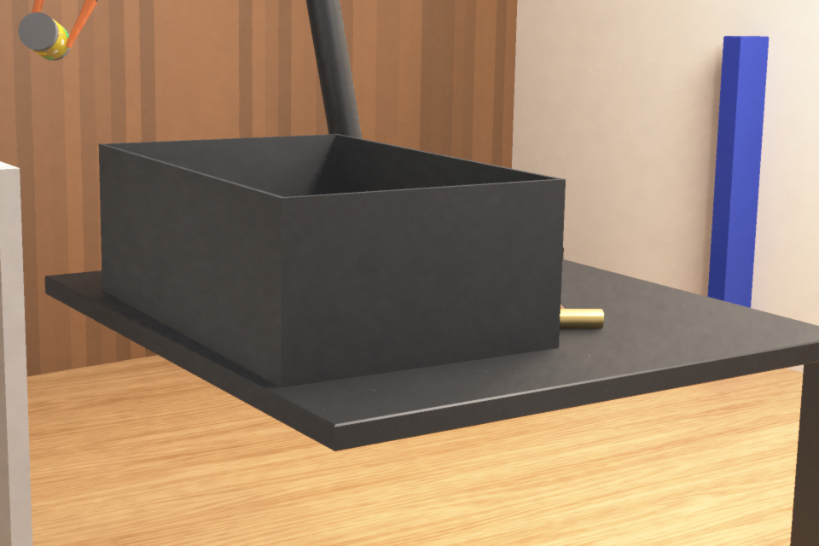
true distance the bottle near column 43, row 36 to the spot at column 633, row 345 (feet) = 3.2
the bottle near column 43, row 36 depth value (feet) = 6.9
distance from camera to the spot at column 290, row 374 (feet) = 5.4
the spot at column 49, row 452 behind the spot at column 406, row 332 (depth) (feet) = 6.7
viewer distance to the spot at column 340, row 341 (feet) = 5.5
